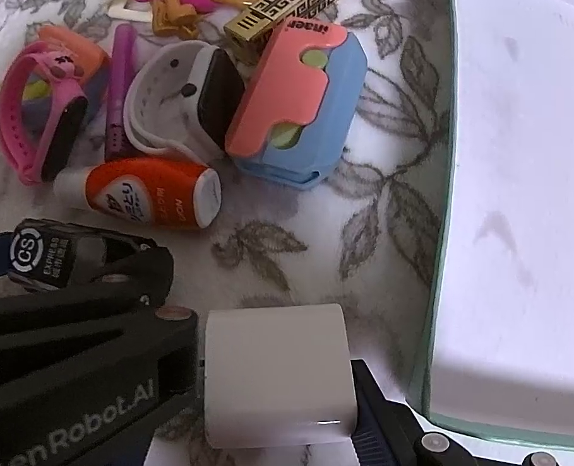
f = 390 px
Q1. the spot at (218,36) further from lens than the spot at (76,249)
Write 1 for yes and 0 for no.
A1. 1

Q2. How long would a straight line from the white charger block seen at (279,376) to the teal-rimmed white tray seen at (443,262) be, in m? No need to be exact. Tell me briefly.
A2. Straight line: 0.06 metres.

Q3. Guess how far the teal-rimmed white tray seen at (443,262) is from the lens. Use m. No need to be exact. Tell me briefly.
A3. Around 0.11 metres.

Q4. Roughly how far is the spot at (419,154) from the spot at (530,265) in the actual scene, in m? No need to be exact. Tell me briefly.
A4. Around 0.06 metres.

Q5. Say which is more distant from the camera: the spot at (419,154) or the white charger block seen at (279,376). Answer in a sentence.
A5. The spot at (419,154) sits farther back.

Q6. Quick one: the spot at (530,265) or the spot at (9,26), which is farther out from the camera? Answer in a sentence.
A6. The spot at (9,26), it's more distant.

